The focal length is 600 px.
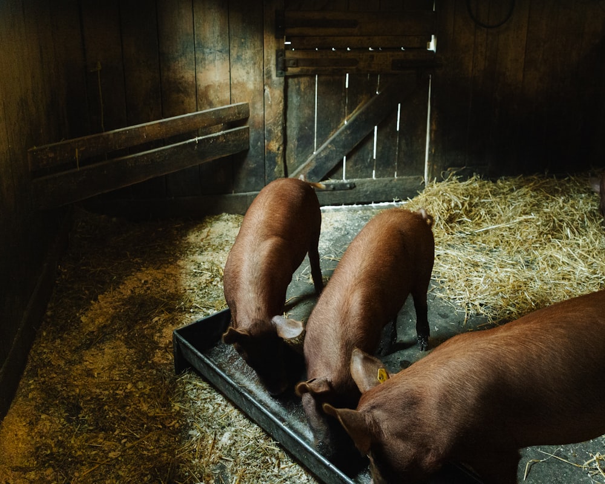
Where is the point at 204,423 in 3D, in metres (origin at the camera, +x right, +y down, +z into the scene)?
(-0.55, 1.03, 3.39)

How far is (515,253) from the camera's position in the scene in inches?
214

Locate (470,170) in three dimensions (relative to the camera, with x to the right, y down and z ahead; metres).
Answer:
(1.99, -0.84, 7.05)

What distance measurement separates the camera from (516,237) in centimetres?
567

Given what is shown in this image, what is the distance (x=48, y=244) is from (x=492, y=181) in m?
4.93

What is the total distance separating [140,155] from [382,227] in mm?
2683

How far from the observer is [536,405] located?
97.0 inches

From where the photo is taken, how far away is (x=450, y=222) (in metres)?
6.04

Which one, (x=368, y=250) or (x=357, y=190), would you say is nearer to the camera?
(x=368, y=250)

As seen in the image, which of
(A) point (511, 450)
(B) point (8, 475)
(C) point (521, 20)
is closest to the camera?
(A) point (511, 450)

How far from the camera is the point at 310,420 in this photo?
2.91 meters

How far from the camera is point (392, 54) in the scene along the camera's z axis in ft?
20.9

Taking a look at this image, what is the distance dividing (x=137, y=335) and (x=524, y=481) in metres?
2.62

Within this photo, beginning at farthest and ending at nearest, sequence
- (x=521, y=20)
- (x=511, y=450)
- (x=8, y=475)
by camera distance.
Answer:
1. (x=521, y=20)
2. (x=8, y=475)
3. (x=511, y=450)

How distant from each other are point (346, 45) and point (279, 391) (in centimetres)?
404

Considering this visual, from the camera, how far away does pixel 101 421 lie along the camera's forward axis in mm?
3355

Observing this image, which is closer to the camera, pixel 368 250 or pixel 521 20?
pixel 368 250

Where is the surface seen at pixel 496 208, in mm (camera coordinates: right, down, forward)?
(2036, -353, 6277)

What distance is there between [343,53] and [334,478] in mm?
4669

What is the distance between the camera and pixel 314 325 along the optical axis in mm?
3225

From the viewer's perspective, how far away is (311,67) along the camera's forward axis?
620 centimetres

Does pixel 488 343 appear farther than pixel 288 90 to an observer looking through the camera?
No

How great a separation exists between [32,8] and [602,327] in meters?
4.30
